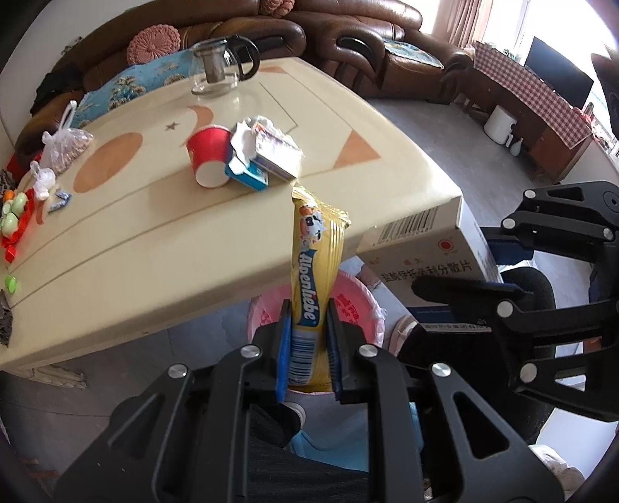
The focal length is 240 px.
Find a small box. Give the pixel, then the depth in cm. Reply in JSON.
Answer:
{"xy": [278, 154], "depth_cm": 31.5}

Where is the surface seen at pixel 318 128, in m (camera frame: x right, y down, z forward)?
(0.016, -0.234, 0.420)

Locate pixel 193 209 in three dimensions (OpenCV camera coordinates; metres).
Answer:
(-0.165, -0.055, 0.306)

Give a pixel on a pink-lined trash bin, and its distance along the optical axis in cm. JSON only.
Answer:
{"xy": [356, 305], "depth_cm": 51.6}

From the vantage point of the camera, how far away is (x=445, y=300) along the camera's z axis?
0.097 metres

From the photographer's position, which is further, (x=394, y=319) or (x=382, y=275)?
(x=394, y=319)

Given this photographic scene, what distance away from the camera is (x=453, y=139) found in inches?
53.20

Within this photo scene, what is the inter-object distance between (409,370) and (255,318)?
15.96 inches

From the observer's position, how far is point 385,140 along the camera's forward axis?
418 mm

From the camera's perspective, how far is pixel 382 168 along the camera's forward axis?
14.68 inches

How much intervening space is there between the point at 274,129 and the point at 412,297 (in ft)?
1.216

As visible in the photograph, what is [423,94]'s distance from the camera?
4.830 feet

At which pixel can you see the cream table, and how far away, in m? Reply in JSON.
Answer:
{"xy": [154, 240], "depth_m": 0.278}

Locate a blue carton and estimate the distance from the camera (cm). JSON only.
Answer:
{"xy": [247, 176], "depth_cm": 29.7}

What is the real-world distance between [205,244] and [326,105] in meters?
0.412

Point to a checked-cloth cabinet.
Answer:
[541,100]

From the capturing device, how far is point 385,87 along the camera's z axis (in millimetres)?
1320

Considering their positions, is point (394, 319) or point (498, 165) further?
point (498, 165)

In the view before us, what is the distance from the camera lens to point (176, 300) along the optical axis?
24.5 centimetres

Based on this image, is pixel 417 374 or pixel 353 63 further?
pixel 353 63

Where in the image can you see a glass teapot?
[218, 65]

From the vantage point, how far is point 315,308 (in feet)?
0.348

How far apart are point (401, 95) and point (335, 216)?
186.5cm
